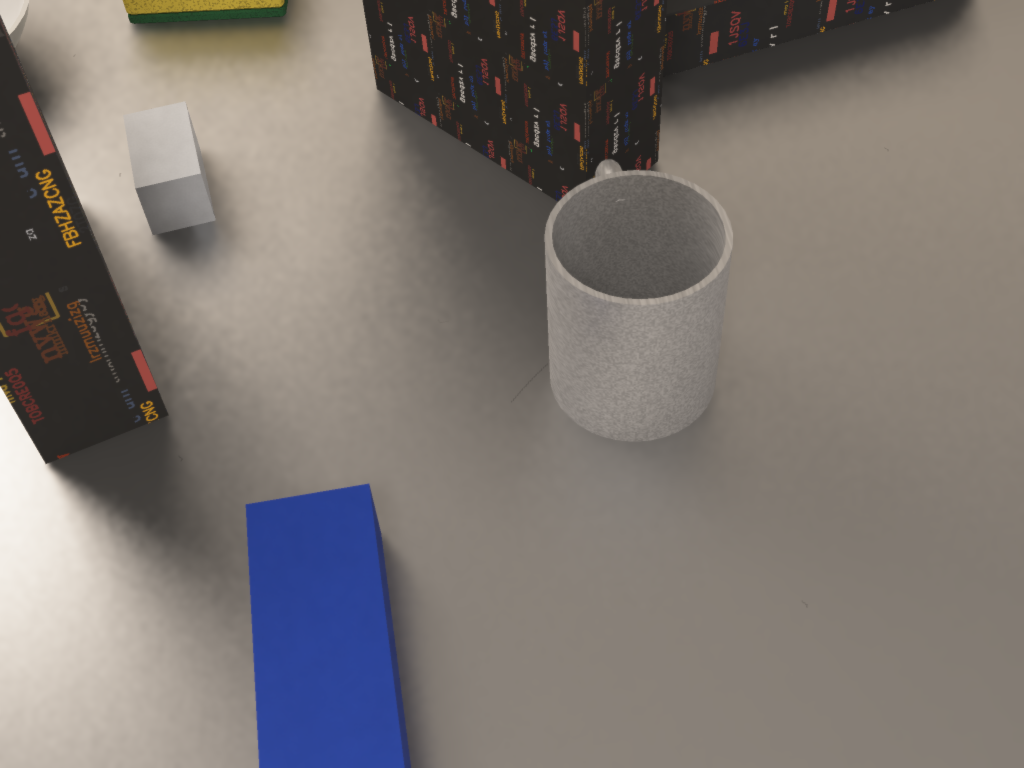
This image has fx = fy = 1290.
What's the actual width across the block near (168, 168)?
Answer:
I'd say 3.5 cm.
What's the actual width across the mug?
Answer:
I'd say 7.3 cm.
Let me check the distance from the block near (168, 168) to the mug near (636, 342).
Answer:
They're about 27.6 cm apart.
Estimate which is larger: the mug or the block near (168, 168).
Answer:
In real life, the mug.
From the camera, how far is the mug?
Answer:
It's roughly 52.2 cm from the lens.
